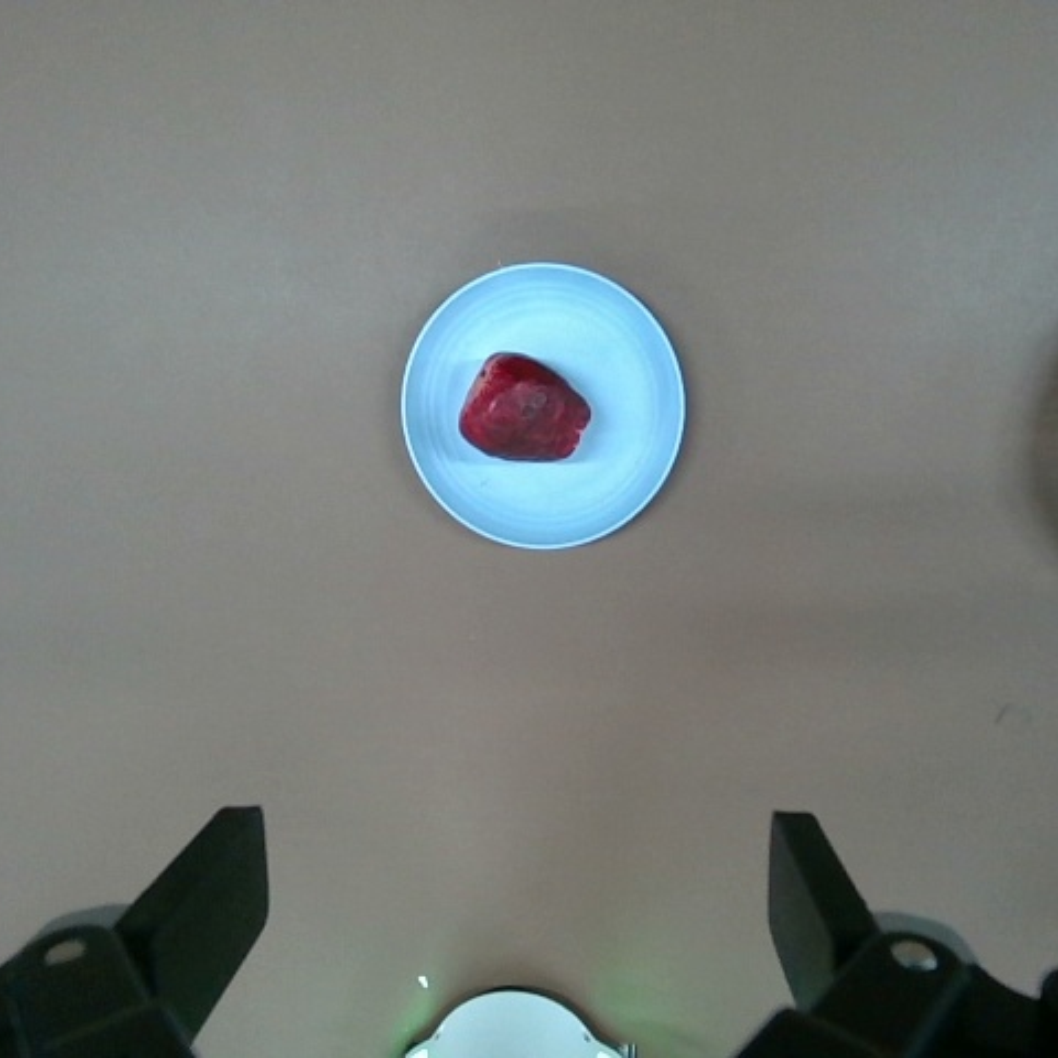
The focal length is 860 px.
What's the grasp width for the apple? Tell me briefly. Approximately 80 millimetres.
